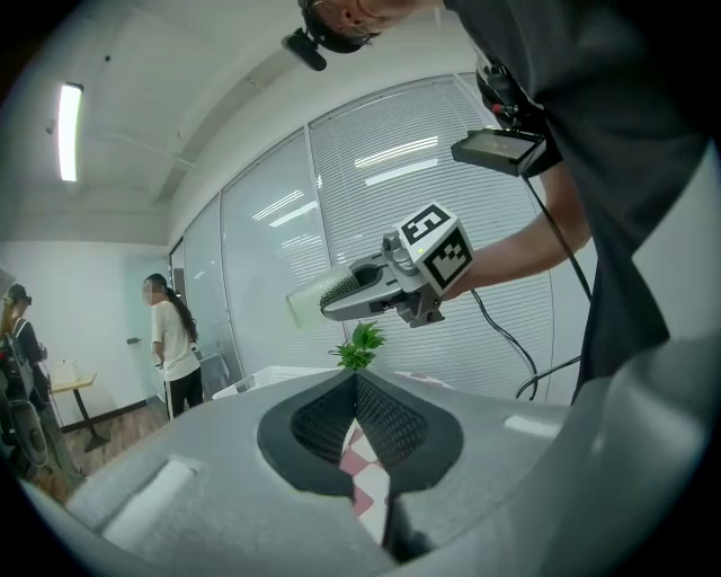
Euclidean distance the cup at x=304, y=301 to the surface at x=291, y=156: 52.2 inches
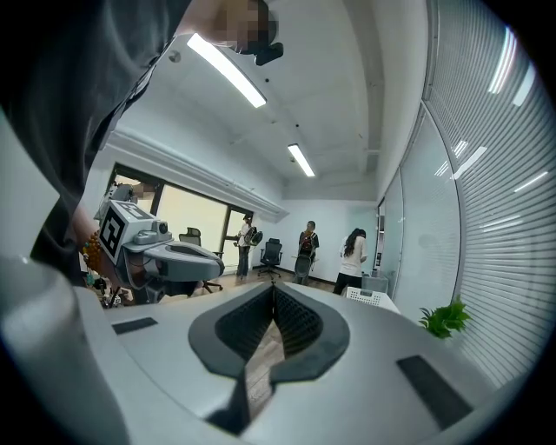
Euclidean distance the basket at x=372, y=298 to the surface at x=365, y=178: 155.3 inches
